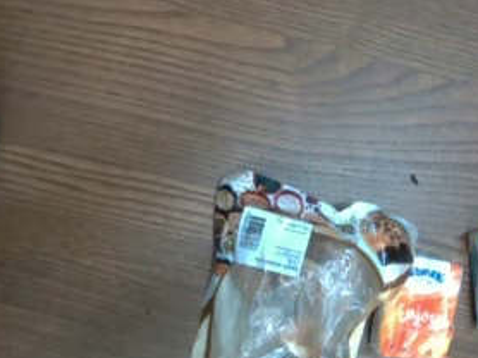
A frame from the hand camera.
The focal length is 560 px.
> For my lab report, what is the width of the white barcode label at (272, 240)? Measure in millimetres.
roughly 48 millimetres
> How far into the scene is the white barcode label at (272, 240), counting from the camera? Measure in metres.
roughly 0.378 metres
